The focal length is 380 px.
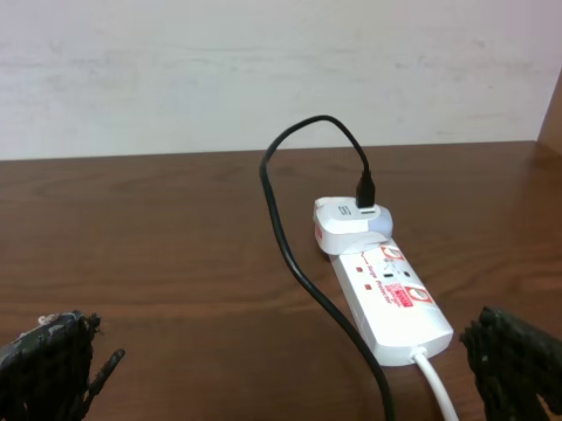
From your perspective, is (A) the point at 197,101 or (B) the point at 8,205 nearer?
(B) the point at 8,205

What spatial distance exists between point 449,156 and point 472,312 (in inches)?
14.14

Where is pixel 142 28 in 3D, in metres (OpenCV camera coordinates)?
(-0.190, -0.249, 0.512)

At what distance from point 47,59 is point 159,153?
0.648 ft

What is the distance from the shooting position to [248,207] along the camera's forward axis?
0.468 metres

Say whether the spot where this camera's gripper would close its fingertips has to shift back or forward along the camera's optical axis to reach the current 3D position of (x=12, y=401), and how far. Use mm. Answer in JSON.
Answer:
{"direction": "back", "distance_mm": 27}

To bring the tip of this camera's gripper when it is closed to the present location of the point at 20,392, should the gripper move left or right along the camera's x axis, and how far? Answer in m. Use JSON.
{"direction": "left", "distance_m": 0.047}

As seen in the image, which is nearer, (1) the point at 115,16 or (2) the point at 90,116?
(1) the point at 115,16

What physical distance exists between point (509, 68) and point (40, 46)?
708mm

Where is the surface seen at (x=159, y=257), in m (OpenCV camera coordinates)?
(-0.123, 0.048, 0.384)

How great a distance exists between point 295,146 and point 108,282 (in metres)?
0.382

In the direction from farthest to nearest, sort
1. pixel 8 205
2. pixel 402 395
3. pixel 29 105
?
pixel 29 105 → pixel 8 205 → pixel 402 395

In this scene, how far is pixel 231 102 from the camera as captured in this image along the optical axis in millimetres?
583

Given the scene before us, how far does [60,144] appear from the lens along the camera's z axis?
1.890ft

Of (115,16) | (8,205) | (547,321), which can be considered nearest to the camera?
(547,321)

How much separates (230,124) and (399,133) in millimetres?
289

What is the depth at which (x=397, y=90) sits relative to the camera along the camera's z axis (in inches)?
24.11

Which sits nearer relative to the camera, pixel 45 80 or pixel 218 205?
pixel 218 205

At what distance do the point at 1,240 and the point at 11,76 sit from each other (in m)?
0.256

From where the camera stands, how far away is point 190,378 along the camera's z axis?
0.270m

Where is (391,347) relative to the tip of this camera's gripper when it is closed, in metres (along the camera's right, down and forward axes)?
(0.081, 0.064, 0.178)

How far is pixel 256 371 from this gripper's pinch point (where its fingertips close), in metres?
0.200

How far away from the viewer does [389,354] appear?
276 mm

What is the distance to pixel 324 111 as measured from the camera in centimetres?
61.3

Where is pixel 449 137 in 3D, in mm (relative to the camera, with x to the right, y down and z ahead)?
(296, -129, 672)

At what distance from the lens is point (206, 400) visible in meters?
0.257

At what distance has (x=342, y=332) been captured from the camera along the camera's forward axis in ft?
1.009
